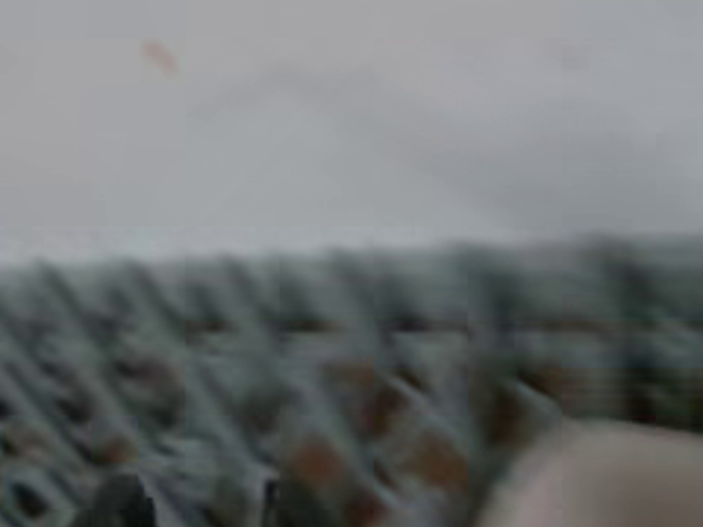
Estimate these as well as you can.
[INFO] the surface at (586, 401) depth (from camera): 41.6 centimeters
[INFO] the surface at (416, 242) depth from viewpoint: 48.1 centimeters
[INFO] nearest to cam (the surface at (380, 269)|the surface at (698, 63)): The surface at (698, 63)
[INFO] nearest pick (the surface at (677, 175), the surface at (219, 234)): The surface at (677, 175)
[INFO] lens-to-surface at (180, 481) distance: 44.4 centimeters
